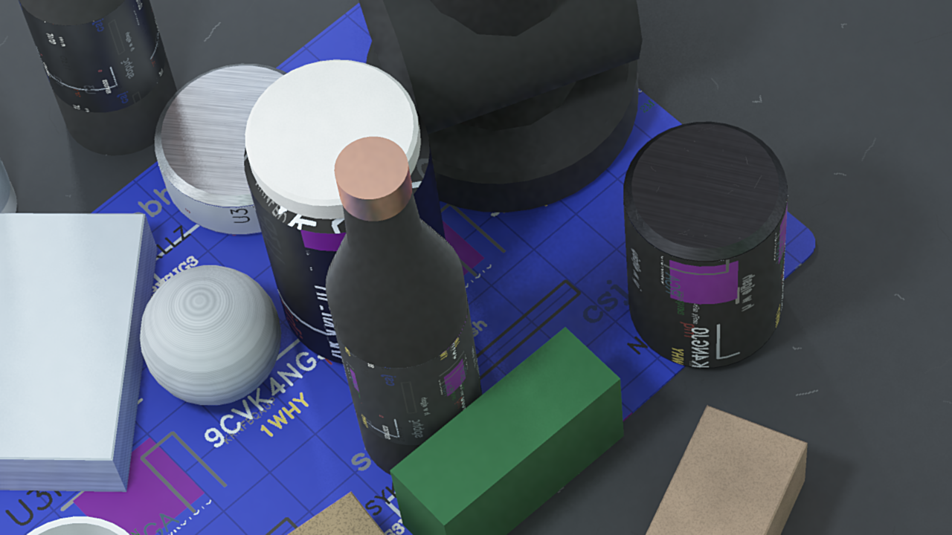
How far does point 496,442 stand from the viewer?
119.5cm

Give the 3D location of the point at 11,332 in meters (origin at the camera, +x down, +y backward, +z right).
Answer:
(0.031, -1.269, -0.222)

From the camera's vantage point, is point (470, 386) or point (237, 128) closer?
point (470, 386)

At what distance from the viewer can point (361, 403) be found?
47.36 inches

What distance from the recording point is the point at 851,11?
1371 mm

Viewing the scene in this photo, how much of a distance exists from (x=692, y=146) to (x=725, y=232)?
4.8cm

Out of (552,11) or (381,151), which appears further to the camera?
(552,11)

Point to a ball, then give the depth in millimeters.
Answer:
(210,335), 1229 millimeters

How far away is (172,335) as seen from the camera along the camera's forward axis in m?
1.233

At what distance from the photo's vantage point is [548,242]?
1313 mm

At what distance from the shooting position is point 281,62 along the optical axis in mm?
1382

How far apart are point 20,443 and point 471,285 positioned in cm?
23.2

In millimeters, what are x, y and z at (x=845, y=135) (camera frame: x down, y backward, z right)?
(-66, -1334, 185)

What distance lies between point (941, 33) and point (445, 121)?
27.6 cm

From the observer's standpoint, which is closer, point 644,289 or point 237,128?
point 644,289

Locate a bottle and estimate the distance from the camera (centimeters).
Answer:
[397, 307], 112.1 centimeters

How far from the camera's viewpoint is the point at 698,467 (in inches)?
47.34

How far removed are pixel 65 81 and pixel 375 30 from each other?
0.510 ft

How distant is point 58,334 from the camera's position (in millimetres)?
1267
